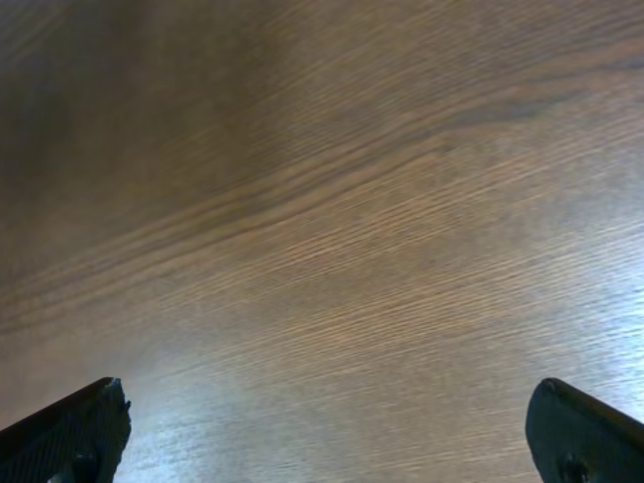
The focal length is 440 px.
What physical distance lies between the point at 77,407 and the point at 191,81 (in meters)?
0.230

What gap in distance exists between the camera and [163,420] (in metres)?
0.328

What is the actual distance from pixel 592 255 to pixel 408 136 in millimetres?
114

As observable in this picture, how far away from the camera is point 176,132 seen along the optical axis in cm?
27.6

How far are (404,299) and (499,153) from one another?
0.097 m

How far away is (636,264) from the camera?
8.58 inches

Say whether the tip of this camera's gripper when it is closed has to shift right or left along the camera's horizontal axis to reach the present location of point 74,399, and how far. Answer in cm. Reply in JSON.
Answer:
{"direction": "left", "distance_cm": 4.7}

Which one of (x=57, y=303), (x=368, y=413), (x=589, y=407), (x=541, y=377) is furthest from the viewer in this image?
(x=57, y=303)

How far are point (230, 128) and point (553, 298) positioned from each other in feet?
0.685

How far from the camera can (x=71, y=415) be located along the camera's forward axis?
0.249ft

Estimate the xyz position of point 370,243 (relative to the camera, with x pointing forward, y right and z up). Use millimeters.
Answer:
(255, 29, -1)

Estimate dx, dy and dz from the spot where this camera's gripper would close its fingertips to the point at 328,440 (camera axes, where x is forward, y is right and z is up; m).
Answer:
(0.196, 0.003, -0.099)

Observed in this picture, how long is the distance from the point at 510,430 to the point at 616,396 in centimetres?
6.0

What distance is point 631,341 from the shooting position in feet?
0.741

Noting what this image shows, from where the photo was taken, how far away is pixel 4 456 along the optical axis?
0.061 m

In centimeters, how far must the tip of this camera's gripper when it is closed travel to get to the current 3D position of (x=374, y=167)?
17.1

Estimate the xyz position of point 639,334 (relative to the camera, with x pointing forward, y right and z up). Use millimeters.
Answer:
(224, 166, -49)

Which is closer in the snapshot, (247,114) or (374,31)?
(374,31)

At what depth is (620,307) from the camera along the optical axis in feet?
0.735

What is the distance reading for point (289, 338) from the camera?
283 mm

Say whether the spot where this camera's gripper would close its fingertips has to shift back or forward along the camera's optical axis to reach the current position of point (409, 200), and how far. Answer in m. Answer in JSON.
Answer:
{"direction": "forward", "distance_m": 0.149}

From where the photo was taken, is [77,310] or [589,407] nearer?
[589,407]

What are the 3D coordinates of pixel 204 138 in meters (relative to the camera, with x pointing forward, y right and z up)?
(0.271, -0.073, 0.064)

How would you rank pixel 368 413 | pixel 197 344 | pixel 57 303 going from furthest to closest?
1. pixel 57 303
2. pixel 197 344
3. pixel 368 413

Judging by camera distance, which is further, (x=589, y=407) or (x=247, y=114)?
(x=247, y=114)

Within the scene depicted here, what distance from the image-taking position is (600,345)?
23.1 cm

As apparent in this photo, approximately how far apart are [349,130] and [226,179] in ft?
0.274
